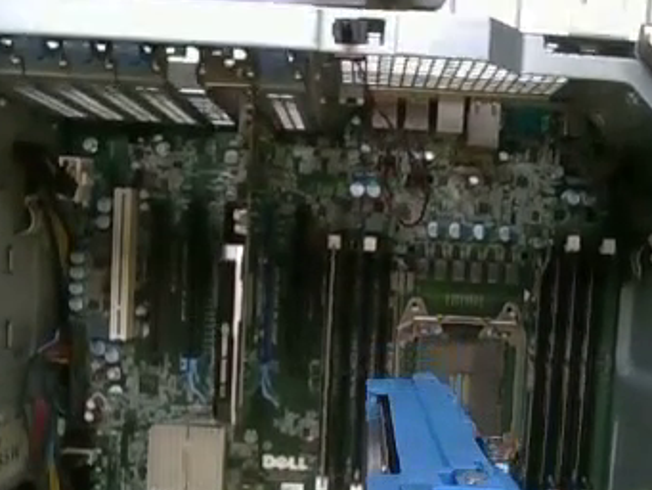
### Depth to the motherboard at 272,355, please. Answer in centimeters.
43.9 centimeters

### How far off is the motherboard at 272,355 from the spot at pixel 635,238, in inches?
8.6 inches

